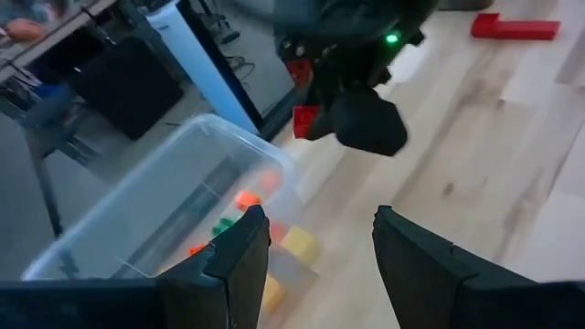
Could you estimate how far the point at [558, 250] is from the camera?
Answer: 26.7 centimeters
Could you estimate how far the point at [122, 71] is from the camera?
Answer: 217.0 centimeters
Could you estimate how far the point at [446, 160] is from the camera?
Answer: 36.2 centimeters
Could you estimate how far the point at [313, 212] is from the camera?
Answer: 39.0 centimeters
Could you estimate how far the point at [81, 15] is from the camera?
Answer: 213.6 centimeters
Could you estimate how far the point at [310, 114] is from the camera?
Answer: 33.6 centimeters
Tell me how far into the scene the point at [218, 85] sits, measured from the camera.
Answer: 122.7 centimeters
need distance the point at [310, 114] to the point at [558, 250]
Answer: 26.9 centimeters
